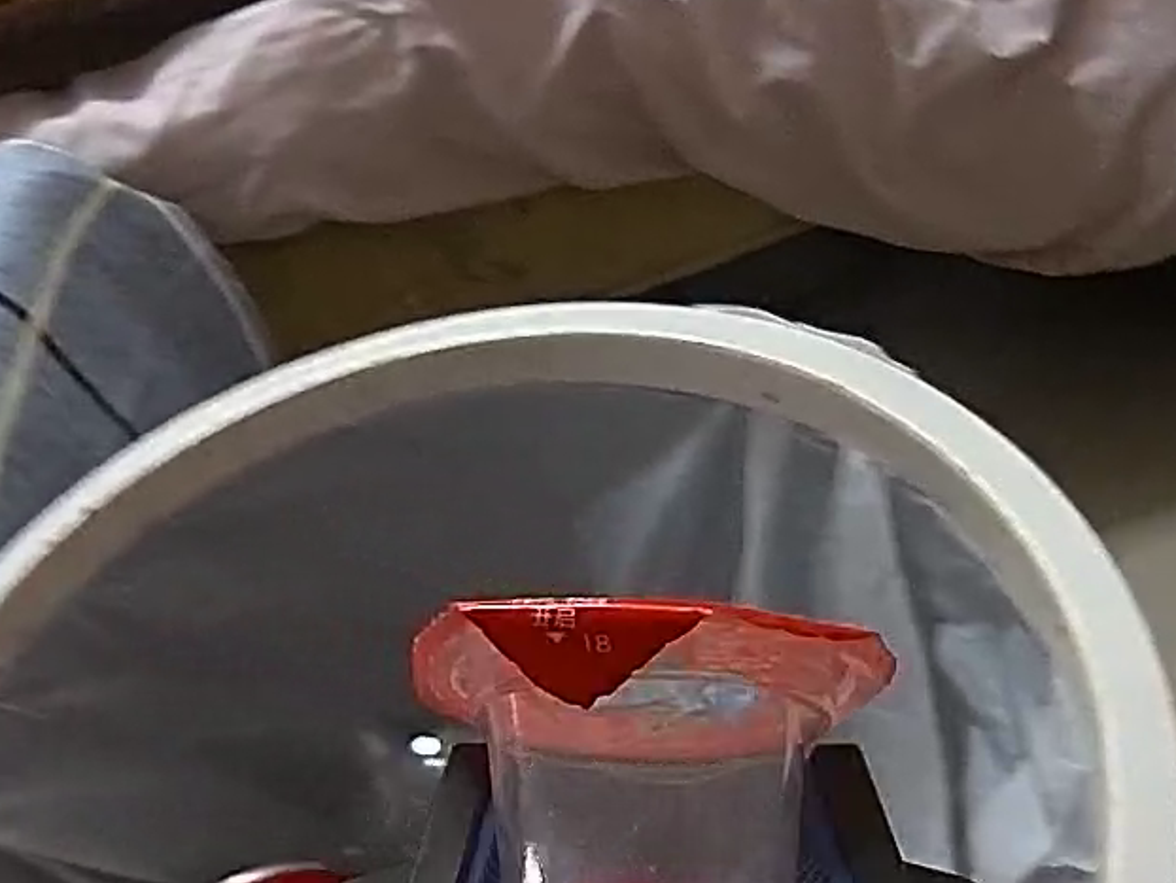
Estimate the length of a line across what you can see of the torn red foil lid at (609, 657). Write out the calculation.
True span ≈ 4.3 cm
Edge pixels: (414, 660), (889, 655)
Apparent span = √((889 − 414)² + (660 − 655)²) = 475 px
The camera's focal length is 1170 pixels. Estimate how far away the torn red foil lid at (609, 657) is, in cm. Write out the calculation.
Depth = focal length × true span / apparent span = 1170 × 4.3 / 475 = 10.6 cm
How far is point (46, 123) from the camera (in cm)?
57.5
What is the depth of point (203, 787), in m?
0.260
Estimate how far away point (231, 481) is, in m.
0.254
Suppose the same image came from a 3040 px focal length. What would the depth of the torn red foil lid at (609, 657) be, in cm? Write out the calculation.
Depth = focal length × true span / apparent span = 3040 × 4.3 / 475 = 27.5 cm
